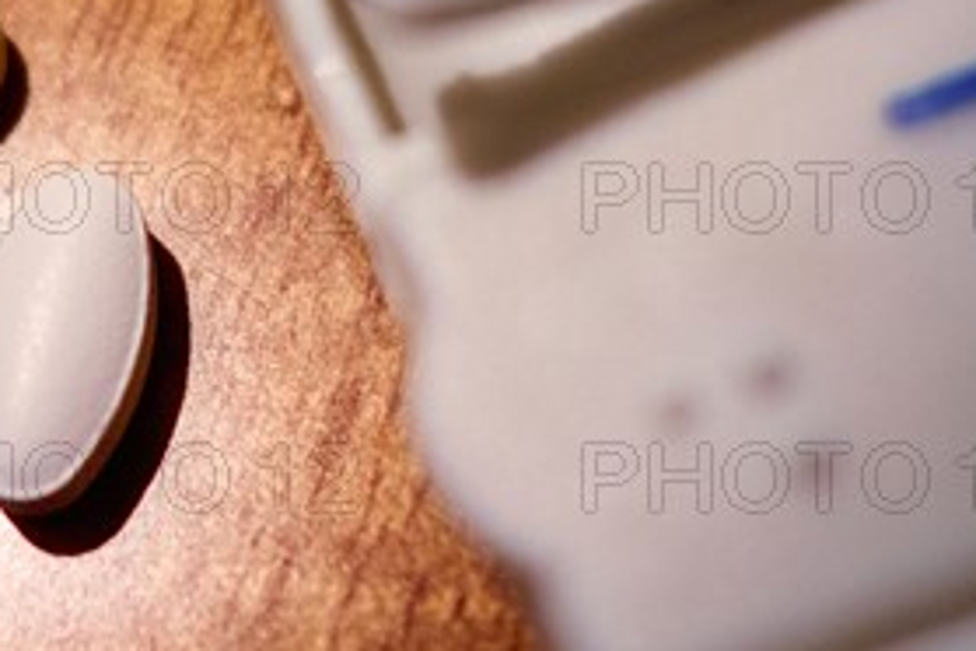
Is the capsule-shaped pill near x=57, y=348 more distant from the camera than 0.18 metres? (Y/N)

N

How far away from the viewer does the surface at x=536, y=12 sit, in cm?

Close to 7.7 centimetres.

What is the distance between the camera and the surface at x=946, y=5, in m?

Roughly 0.075 metres.

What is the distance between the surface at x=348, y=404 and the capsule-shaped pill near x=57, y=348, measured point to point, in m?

~0.012 metres

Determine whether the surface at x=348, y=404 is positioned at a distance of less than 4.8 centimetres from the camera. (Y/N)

N

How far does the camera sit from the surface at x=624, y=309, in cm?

7.4 centimetres from the camera.

